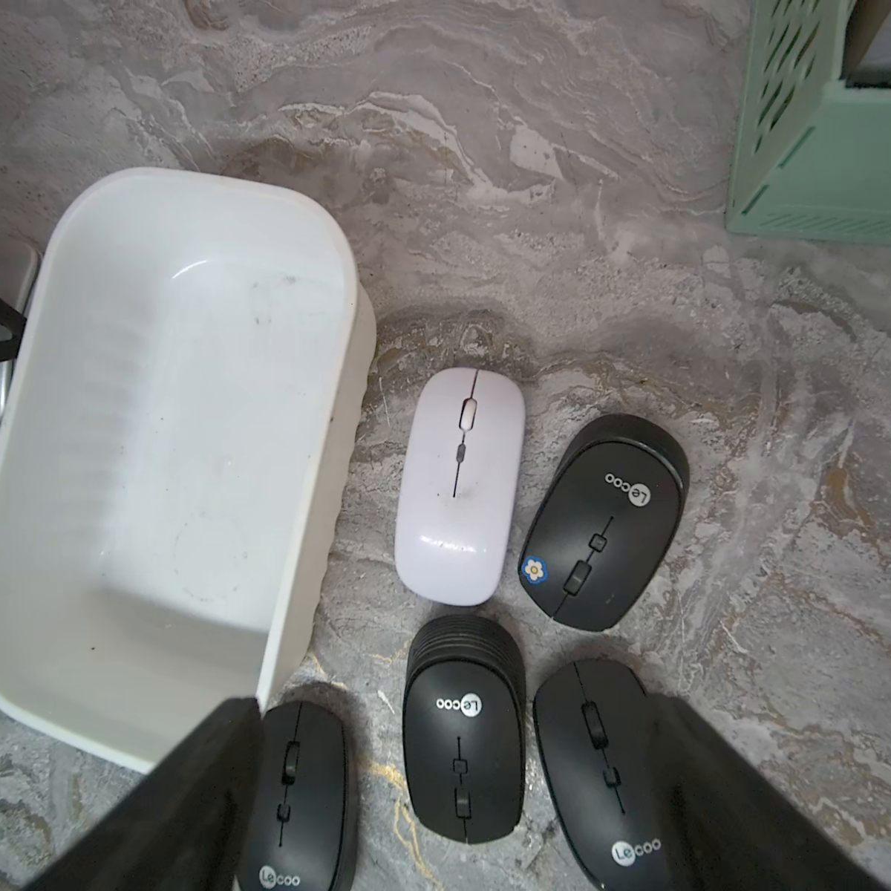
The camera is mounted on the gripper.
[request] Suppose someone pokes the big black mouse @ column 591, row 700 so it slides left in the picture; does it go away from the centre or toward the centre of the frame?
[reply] Toward the centre
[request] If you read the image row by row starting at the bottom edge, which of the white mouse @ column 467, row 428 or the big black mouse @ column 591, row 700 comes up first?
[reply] The big black mouse
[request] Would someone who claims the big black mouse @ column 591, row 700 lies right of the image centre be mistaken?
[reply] No
